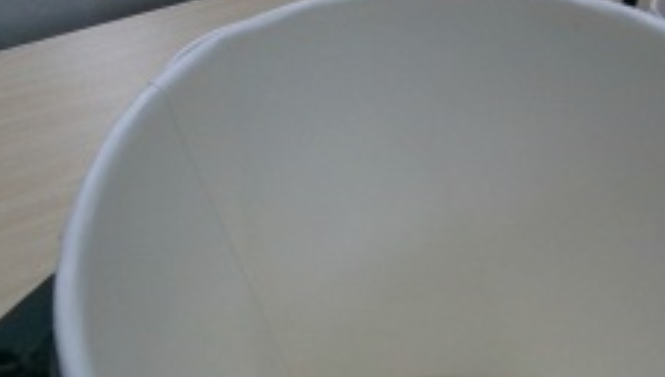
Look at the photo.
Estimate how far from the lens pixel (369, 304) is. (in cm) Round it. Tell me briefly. It's roughly 13 centimetres from the lens.
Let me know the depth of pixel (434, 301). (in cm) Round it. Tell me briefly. Roughly 14 centimetres from the viewpoint.
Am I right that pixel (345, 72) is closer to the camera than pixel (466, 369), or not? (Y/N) Y
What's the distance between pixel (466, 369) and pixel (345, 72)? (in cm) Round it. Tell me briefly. Somewhere around 9 centimetres.
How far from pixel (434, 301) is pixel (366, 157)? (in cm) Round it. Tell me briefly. That's roughly 5 centimetres.
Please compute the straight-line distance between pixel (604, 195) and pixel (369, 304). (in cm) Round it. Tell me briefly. About 6 centimetres apart.
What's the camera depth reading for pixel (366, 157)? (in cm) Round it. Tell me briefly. Somewhere near 11 centimetres.
